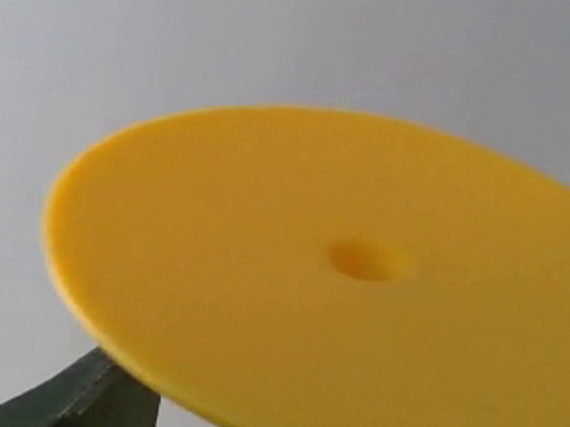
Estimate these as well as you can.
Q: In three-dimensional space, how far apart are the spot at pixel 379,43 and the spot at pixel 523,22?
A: That's roughly 0.163 m.
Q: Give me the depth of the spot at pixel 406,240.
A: Depth: 0.114 m.
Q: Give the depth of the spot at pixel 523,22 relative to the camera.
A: Depth: 0.800 m.
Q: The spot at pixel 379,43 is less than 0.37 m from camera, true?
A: nope
